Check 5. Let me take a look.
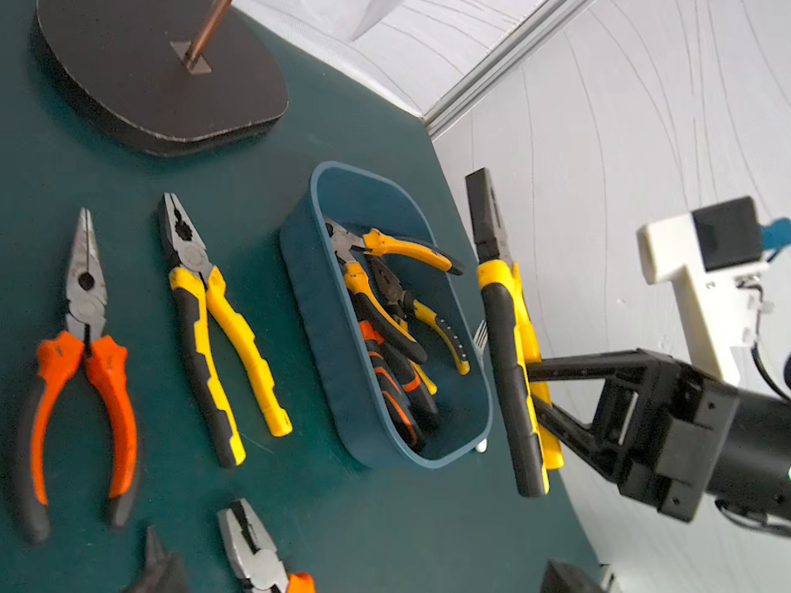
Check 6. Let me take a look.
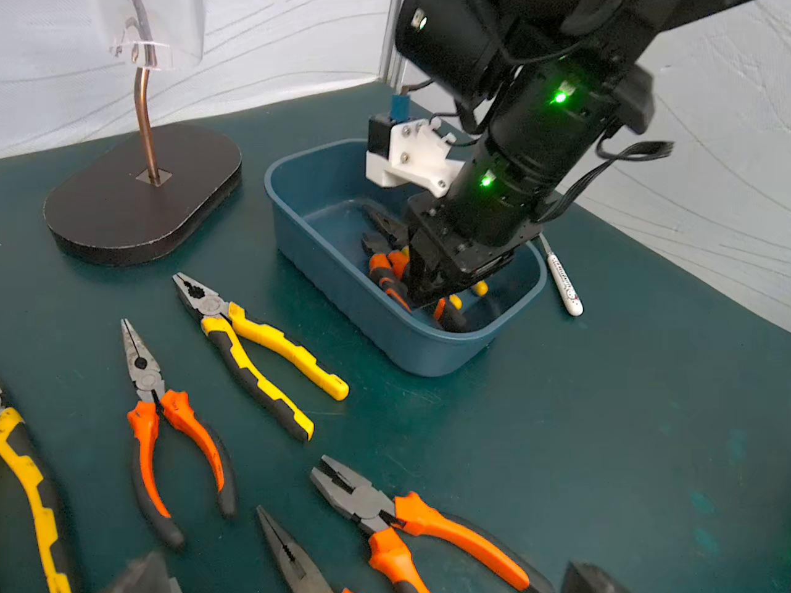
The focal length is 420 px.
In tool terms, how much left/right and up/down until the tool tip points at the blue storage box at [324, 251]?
3.1 centimetres to the left, 0.8 centimetres up.

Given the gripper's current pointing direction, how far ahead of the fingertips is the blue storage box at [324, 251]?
26.0 centimetres.

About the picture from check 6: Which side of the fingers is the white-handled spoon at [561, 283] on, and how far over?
20.9 centimetres to the right.

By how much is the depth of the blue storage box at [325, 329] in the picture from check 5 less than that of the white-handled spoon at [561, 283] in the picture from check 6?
12.2 centimetres.

